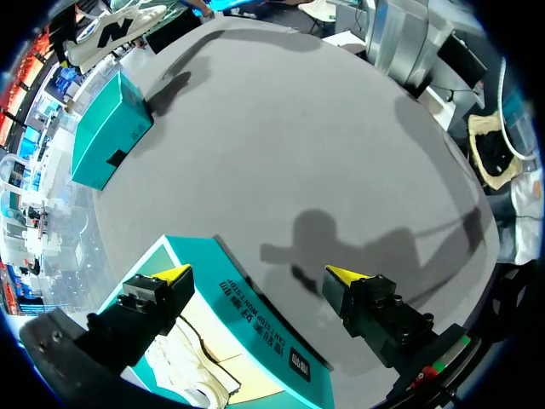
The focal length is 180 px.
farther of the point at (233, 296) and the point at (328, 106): the point at (328, 106)
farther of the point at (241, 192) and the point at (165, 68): the point at (165, 68)
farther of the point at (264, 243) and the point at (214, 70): the point at (214, 70)
